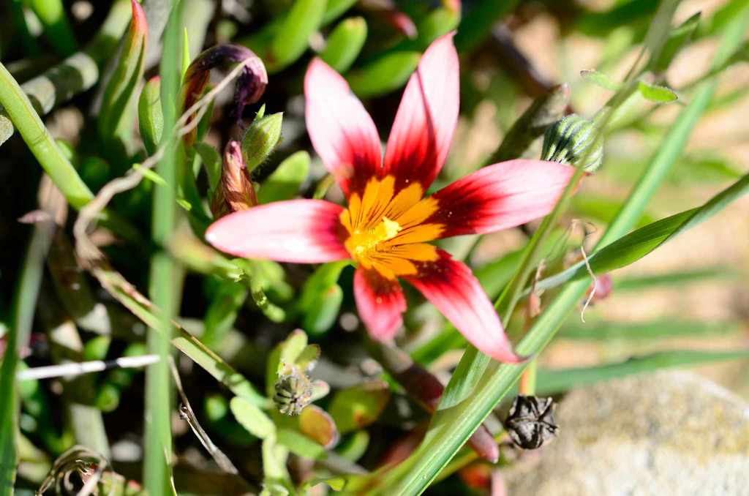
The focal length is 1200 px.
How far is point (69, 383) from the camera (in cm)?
14.2
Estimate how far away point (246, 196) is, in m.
0.120
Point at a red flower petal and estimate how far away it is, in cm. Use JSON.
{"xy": [426, 117], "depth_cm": 12.7}
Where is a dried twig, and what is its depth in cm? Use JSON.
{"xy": [85, 367], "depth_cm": 13.0}
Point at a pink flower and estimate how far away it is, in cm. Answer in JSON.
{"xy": [398, 204], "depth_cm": 13.3}
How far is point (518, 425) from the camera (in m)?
0.129
